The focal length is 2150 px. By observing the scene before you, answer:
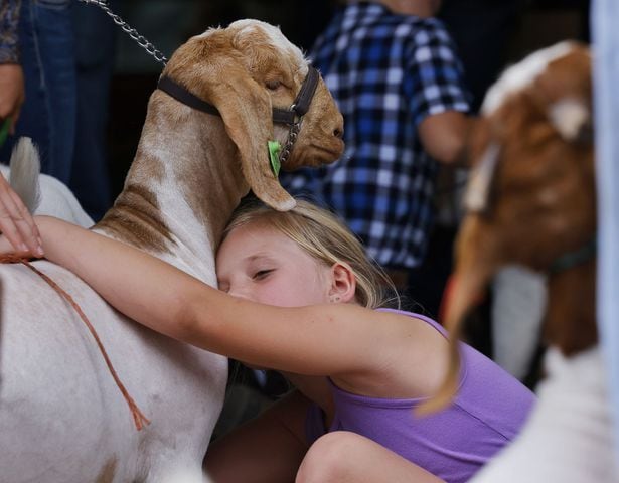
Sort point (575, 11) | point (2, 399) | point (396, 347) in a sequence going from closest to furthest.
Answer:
point (2, 399) < point (396, 347) < point (575, 11)

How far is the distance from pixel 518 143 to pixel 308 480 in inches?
60.5

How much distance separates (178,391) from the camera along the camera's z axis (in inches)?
160

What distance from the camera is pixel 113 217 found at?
4336 millimetres

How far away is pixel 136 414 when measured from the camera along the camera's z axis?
3754mm

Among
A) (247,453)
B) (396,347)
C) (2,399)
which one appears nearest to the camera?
(2,399)

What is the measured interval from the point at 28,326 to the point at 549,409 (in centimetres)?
129

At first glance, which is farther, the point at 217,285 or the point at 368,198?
the point at 368,198

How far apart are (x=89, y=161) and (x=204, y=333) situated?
13.3 ft

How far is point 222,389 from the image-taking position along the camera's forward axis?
14.3 ft

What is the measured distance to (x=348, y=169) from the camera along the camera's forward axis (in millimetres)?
6973

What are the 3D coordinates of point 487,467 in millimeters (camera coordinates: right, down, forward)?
(215, 272, 2586)

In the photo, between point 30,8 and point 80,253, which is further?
point 30,8

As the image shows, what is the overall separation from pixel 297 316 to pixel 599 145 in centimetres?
156

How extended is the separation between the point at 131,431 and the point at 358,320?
458mm

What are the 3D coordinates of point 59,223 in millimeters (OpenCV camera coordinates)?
(-461, -33, 3961)

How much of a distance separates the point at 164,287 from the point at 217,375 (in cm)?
58

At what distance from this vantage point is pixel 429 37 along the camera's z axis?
6.73 metres

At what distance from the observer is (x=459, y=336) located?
2.48 metres

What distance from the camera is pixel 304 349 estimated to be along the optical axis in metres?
3.71

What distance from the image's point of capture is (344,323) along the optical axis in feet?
12.4

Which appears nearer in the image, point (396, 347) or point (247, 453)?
point (396, 347)

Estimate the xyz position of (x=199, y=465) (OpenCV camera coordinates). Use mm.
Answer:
(-216, 441, 4230)
